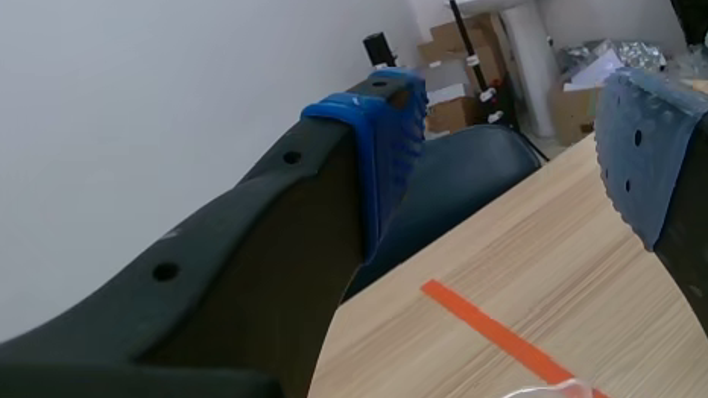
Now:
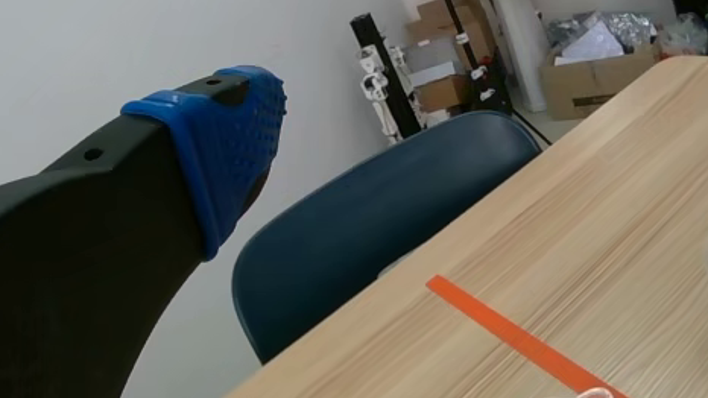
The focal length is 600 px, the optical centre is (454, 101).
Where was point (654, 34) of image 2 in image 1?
[663, 63]
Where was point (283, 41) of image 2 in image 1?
[296, 55]
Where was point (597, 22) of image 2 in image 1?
[607, 49]
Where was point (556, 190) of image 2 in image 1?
[553, 203]
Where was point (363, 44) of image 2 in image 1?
[375, 62]
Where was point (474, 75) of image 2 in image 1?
[483, 97]
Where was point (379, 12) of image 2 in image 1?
[391, 32]
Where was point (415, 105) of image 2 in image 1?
[423, 125]
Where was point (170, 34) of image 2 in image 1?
[188, 42]
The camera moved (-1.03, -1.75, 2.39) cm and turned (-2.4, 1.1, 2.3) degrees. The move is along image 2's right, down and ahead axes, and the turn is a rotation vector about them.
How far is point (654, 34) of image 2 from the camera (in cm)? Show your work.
Same point in image 1: (663, 63)
Lens distortion: small
With the camera's turn undone = (663, 63) rotated by (2.4, -1.1, -2.3) degrees = (649, 30)
Disparity in x = 649 - 654 = -5 px, too small to triangulate
Depth ≈ 242.4 cm
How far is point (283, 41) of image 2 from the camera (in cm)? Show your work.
Same point in image 1: (296, 55)
Lens distortion: small
With the camera's turn undone = (296, 55) rotated by (2.4, -1.1, -2.3) degrees = (281, 36)
Disparity in y = 36 - 41 = -5 px, too small to triangulate
Depth ≈ 179.0 cm
